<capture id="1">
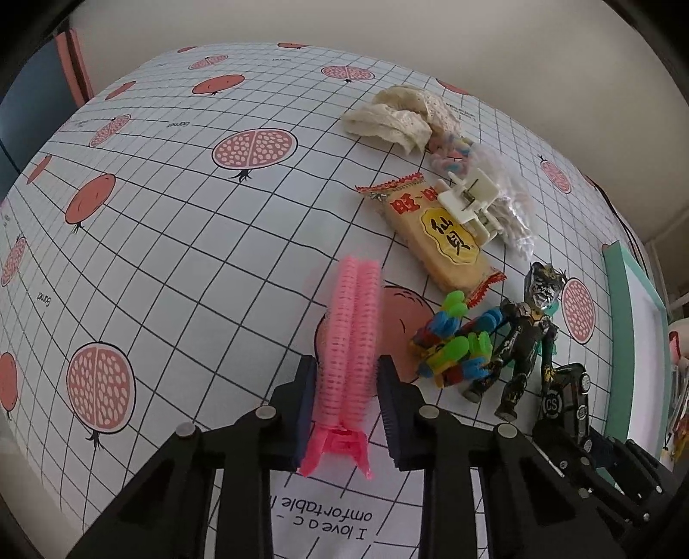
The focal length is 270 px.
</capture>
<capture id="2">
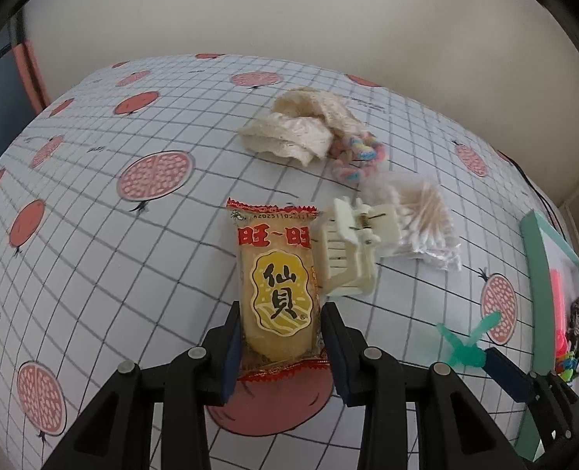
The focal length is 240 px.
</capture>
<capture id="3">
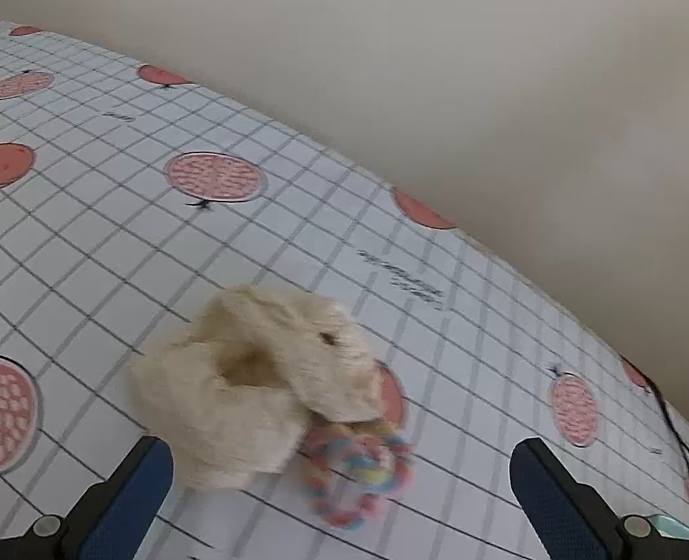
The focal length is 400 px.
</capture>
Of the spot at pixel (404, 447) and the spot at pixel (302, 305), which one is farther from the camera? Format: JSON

{"result": "spot at pixel (302, 305)"}

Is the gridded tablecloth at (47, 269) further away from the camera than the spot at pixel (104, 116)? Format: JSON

{"result": false}

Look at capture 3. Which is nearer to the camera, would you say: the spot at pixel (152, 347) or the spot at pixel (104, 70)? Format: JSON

{"result": "spot at pixel (152, 347)"}

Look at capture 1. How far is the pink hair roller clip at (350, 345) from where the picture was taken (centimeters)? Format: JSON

{"result_cm": 10.9}

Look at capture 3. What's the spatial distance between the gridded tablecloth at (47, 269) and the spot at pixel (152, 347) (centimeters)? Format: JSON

{"result_cm": 7.9}

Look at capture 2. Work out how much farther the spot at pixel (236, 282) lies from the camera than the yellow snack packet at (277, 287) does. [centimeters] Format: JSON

{"result_cm": 2.8}

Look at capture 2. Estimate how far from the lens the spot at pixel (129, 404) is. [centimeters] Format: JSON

{"result_cm": 4.5}

